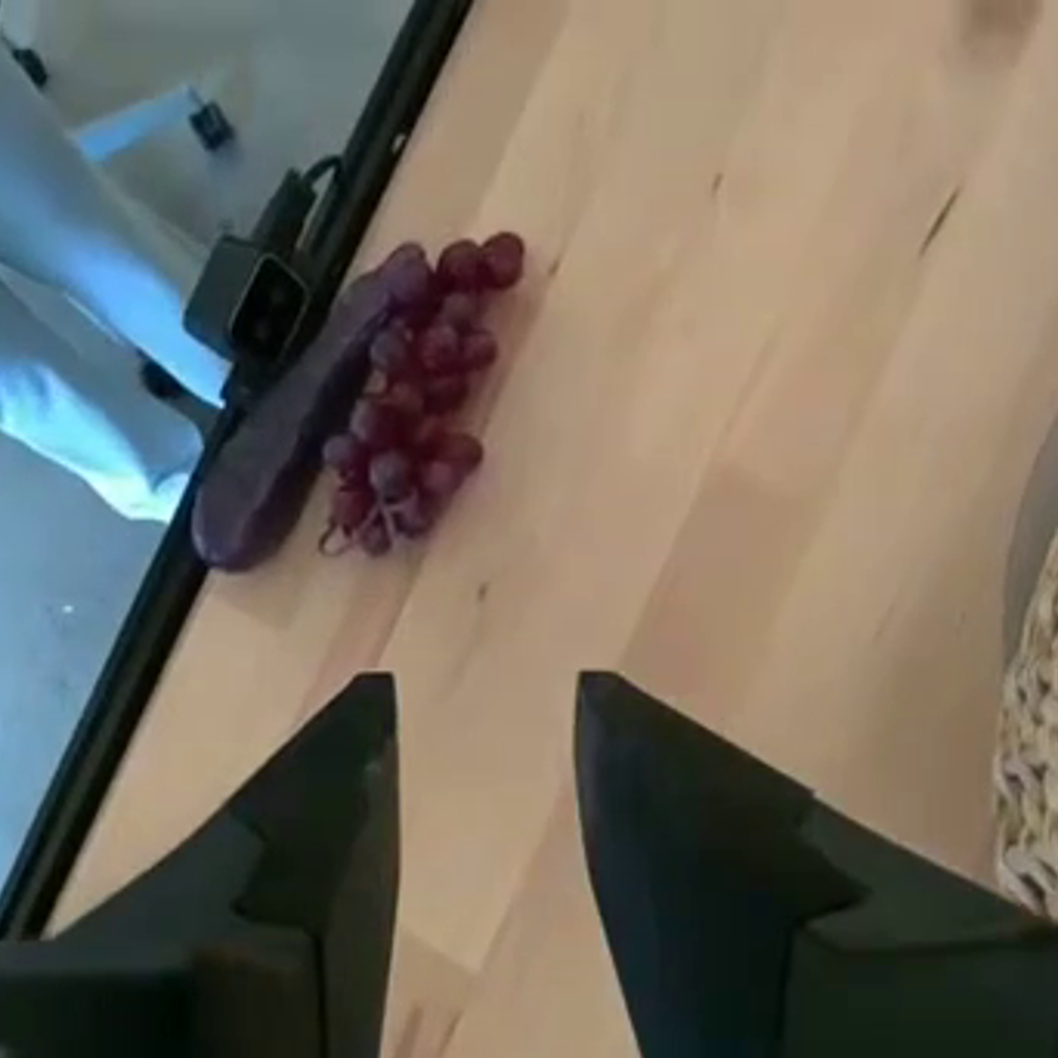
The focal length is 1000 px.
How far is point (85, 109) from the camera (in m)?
1.697
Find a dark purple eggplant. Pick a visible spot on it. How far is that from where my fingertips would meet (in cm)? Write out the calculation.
Where the fingertips would meet: at (491, 720), depth ≈ 10.9 cm
Dark purple eggplant: at (286, 437), depth ≈ 43.4 cm
Ahead = object depth − fingertip depth = 43.4 − 10.9 = 32.5 cm
Right of the fingertips ≈ -5.7 cm
Down from the fingertips ≈ -6.8 cm
Distance = √(ahead² + right² + down²) = √(32.5² + (-5.7)² + (-6.8)²) = 33.7 cm
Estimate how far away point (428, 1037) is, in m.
0.399
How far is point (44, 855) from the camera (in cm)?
48.0
